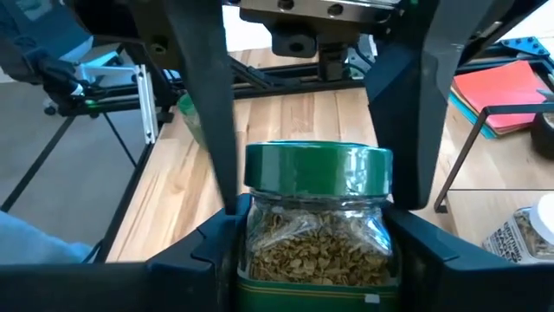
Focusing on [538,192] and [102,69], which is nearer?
[538,192]

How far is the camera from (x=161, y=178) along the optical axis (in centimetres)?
49.8

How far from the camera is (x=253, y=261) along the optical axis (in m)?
0.071

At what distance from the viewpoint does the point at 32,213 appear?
146.9cm

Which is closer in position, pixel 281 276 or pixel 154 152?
pixel 281 276

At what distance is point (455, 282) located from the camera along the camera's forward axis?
5.4 cm

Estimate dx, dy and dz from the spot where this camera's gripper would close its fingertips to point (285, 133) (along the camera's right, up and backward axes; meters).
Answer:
(-0.005, 0.061, -0.406)

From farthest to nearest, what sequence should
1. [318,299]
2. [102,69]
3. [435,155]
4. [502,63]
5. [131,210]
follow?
[102,69], [502,63], [131,210], [435,155], [318,299]

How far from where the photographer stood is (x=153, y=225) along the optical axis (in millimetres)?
440

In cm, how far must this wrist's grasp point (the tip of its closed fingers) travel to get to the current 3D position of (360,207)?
3.9

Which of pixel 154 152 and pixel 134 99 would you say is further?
pixel 134 99

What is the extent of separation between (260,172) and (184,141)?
1.663ft

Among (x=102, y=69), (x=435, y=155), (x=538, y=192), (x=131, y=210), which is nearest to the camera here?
(x=435, y=155)

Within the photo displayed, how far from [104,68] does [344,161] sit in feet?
8.190

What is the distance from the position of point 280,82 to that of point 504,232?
44.2 centimetres

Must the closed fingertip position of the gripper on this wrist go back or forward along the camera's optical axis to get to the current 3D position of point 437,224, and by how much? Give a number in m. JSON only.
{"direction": "forward", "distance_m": 0.259}

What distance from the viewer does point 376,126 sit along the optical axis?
0.380 feet

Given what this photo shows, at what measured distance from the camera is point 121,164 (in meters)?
1.591

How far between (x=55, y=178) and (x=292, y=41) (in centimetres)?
198.5

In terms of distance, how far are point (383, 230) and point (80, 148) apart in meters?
2.104

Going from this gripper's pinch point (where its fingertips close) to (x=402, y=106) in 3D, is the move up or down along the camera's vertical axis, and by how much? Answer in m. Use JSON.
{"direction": "up", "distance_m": 0.037}

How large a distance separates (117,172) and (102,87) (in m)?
1.039

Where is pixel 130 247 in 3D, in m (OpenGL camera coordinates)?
(-0.231, -0.137, -0.423)

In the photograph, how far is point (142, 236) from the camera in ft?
1.417

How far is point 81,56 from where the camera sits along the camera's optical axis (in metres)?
1.965

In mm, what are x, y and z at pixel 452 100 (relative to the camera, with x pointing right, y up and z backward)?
(303, 102, -496)

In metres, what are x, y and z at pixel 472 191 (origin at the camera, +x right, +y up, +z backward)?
(0.234, -0.042, -0.342)
